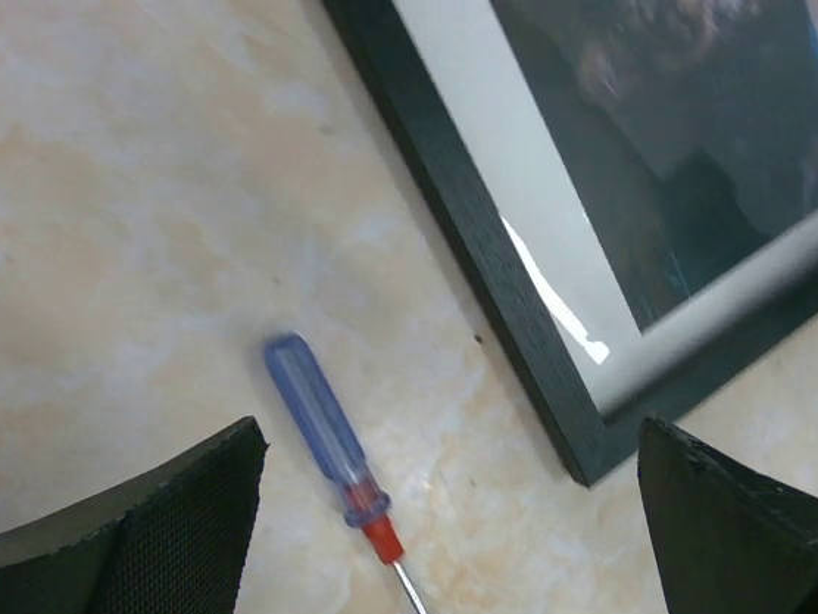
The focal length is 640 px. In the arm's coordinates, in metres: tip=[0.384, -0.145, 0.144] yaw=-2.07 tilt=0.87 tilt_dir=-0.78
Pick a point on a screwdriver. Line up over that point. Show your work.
Screwdriver: pixel (292, 364)
Spot straight below the gripper: (359, 387)
Error right in the image ≈ -0.029 m
Error up in the image ≈ 0.011 m
Image right, in the arm's axes = (cos(yaw), sin(yaw)) = (cos(-2.07), sin(-2.07)) = (-0.479, -0.878)
Image up, in the arm's axes = (-sin(yaw), cos(yaw)) = (0.878, -0.479)
Move = error right * image right + error up * image up = -0.029 * (-0.479, -0.878) + 0.011 * (0.878, -0.479) = (0.024, 0.020) m
New position = tip + move = (0.384, -0.145) + (0.024, 0.020) = (0.408, -0.125) m
Distance to move = sqrt(0.024^2 + 0.020^2) = 0.031 m
Already lined up (within 0.02 m)? 0.031 >= 0.02, so no
